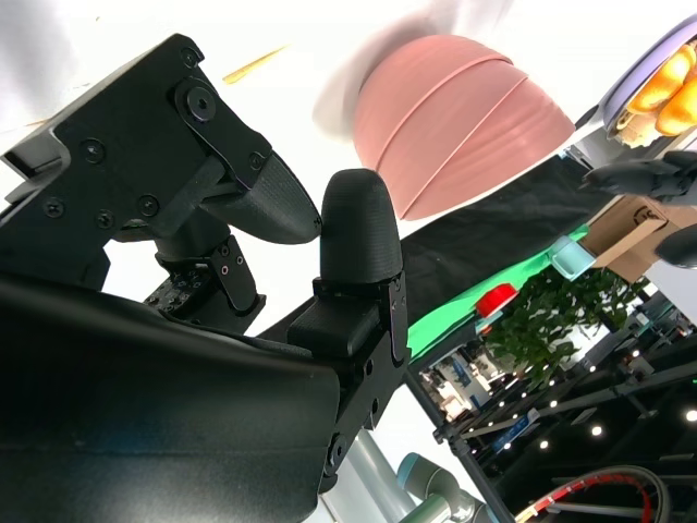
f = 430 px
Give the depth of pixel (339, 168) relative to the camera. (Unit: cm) Pixel (339, 168) is at a depth of 36 cm.
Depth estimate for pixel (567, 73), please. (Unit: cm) Seen from the camera, pixel (567, 73) lies at a depth of 52 cm.
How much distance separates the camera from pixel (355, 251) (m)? The estimated depth of pixel (355, 251) from the camera is 0.12 m.
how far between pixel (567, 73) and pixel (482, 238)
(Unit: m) In the real scene, pixel (567, 73) and pixel (482, 238) are separated by 0.47 m, point to point.
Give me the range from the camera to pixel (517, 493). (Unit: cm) From the viewpoint of this photo, pixel (517, 493) is 476 cm away.
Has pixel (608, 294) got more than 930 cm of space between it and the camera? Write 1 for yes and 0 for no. 0
